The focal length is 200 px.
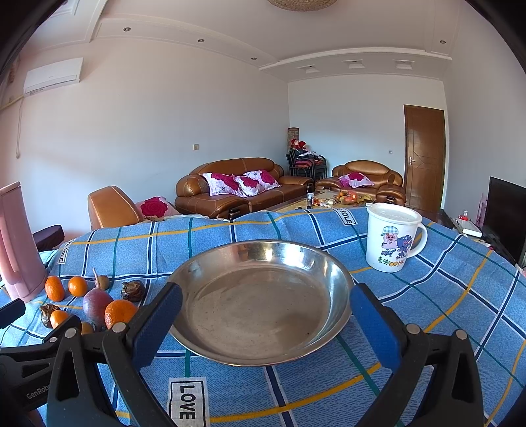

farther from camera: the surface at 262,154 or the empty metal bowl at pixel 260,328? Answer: surface at 262,154
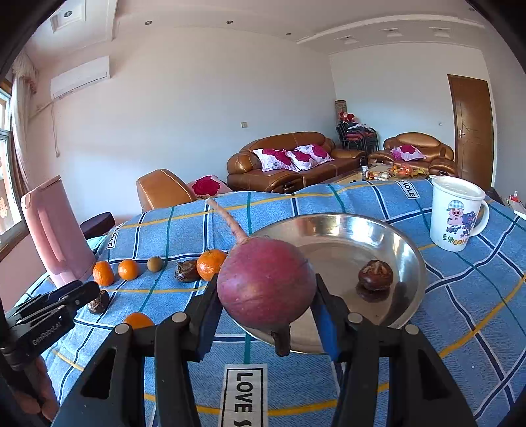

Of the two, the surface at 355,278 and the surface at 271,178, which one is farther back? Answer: surface at 271,178
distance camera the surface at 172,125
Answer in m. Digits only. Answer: 2.06
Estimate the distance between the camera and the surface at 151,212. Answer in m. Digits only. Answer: 0.38
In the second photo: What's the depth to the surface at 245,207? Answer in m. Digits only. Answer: 0.34
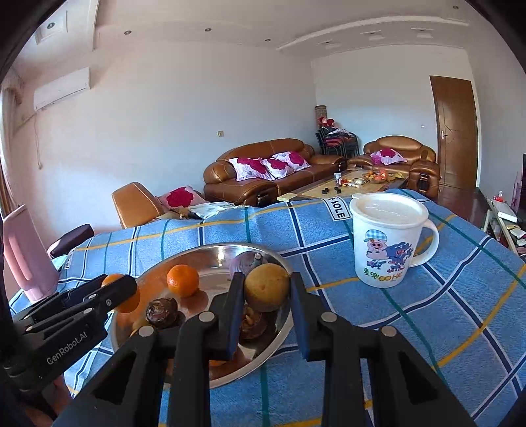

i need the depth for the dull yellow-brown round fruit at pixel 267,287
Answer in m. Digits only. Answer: 0.10
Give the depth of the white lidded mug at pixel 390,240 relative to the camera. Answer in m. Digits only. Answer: 0.18
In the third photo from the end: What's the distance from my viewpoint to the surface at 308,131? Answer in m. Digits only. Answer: 4.11
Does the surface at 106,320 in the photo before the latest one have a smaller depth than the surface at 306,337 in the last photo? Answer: nope
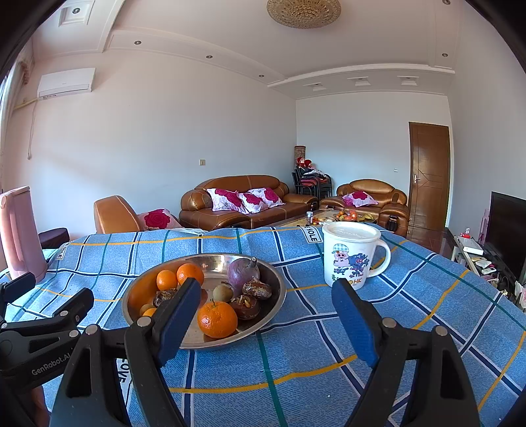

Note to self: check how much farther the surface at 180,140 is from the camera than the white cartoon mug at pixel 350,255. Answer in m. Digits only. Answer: 2.19
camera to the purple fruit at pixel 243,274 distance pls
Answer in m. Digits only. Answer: 0.30
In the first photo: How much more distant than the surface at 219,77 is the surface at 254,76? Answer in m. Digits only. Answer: 0.54
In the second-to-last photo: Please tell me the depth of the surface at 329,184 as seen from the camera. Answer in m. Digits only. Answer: 1.78
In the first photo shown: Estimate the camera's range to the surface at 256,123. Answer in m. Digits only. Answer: 3.49
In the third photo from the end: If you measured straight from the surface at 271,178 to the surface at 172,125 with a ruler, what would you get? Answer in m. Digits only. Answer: 1.41
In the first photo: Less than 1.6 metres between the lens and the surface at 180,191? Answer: nope
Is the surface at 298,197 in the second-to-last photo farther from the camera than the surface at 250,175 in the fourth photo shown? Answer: nope
